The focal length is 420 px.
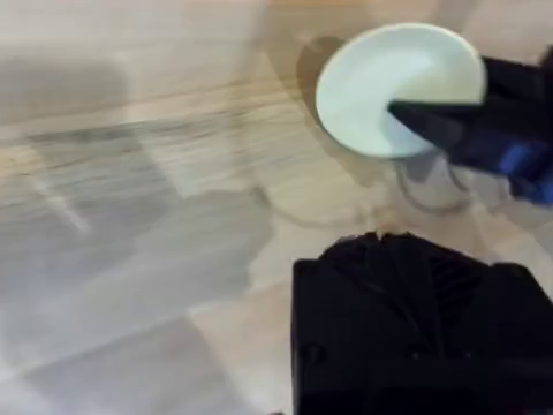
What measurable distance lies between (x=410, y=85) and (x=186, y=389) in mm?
274

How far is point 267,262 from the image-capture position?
32.7 centimetres

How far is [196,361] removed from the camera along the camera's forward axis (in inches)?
12.19

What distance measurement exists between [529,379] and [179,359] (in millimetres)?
248

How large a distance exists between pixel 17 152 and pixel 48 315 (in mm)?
99

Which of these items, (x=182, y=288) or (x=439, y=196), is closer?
(x=182, y=288)

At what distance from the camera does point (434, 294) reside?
150 millimetres

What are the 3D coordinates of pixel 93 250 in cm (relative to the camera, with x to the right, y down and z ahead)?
(-11.5, 2.7, 26.5)

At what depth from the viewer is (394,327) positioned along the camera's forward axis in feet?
0.442

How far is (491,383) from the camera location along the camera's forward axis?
0.347 feet

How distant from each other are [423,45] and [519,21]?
0.247 m

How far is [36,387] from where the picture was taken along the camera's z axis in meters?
0.261

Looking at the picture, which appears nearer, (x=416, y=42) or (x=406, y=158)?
(x=416, y=42)

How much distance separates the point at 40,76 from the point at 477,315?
0.246 m

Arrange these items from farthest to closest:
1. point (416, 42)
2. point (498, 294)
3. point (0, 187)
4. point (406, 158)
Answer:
point (406, 158) > point (416, 42) > point (0, 187) > point (498, 294)

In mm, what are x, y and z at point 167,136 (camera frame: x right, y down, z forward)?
(-71, -46, 276)

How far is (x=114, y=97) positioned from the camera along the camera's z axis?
256 mm

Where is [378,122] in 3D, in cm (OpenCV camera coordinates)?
(7.9, -6.6, 32.6)

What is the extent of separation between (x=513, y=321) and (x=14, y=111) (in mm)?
258

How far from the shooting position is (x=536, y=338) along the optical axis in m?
0.129

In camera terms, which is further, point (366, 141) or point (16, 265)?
point (366, 141)

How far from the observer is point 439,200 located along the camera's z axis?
0.415m

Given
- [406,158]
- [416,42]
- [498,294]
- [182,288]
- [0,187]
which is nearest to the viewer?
[498,294]
